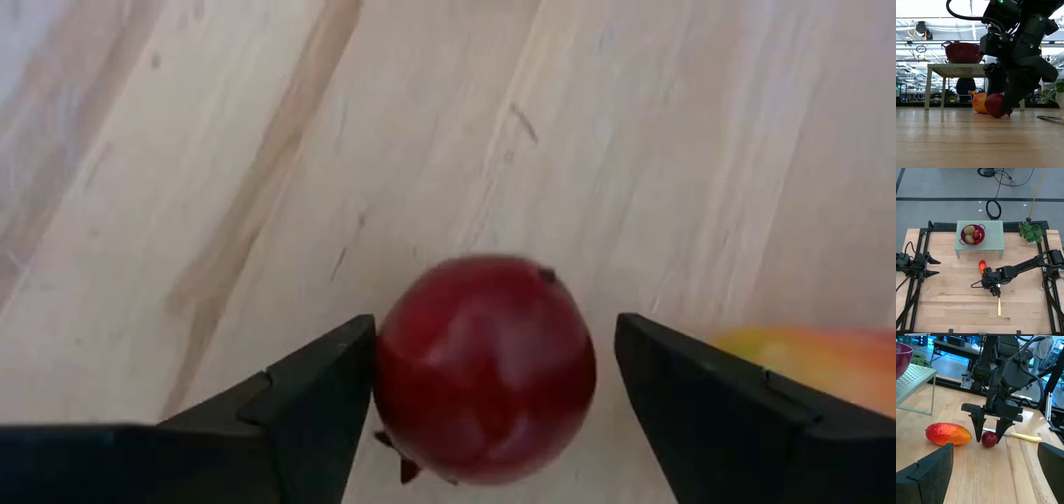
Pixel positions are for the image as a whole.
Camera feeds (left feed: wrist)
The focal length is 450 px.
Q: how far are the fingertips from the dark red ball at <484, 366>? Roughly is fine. Approx. 1 inch.
